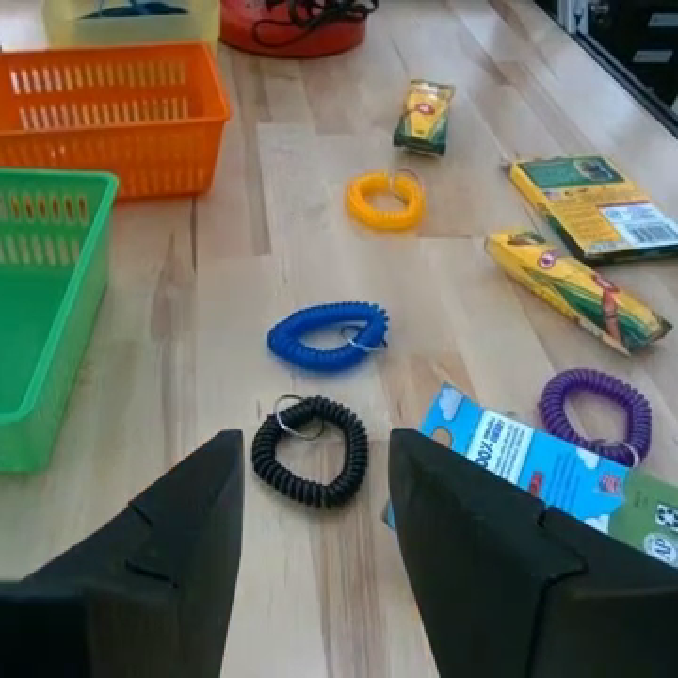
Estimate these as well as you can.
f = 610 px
Measured from the fingertips, the green-and-blue printed box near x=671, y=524 is 177 millimeters away.
From the lens, the purple coil is about 287 millimeters away.
The lateral move that lines the hand up with the purple coil is 146 millimeters right.
